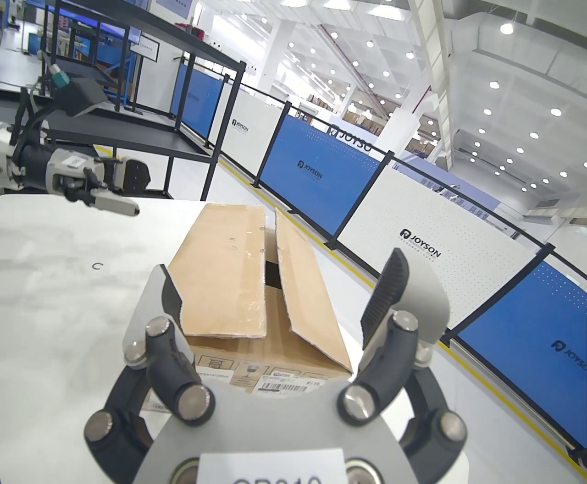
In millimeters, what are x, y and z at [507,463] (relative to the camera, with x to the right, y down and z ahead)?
(1402, 1341, 1179)

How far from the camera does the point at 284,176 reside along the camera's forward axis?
2.996 m

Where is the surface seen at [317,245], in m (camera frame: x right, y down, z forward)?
(0.370, 0.024, 2.458)

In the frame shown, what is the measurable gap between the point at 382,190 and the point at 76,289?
2388mm

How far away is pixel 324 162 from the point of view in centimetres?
259.1

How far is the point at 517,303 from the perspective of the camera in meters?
1.654

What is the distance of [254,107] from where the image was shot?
312.3cm

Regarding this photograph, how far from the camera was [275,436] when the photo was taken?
5.2cm

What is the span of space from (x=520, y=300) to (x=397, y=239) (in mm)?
1064

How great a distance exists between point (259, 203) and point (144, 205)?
2.117m

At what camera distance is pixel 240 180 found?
3.133 metres

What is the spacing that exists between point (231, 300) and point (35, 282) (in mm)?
348

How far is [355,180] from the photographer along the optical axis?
2393 millimetres

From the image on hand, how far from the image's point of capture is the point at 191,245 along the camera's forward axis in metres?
0.311

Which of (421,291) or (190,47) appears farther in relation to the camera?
(190,47)

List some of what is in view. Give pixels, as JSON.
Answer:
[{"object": "white barcode sticker", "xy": [279, 383]}]

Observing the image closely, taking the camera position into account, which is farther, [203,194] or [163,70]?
[163,70]

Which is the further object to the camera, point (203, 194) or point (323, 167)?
point (323, 167)
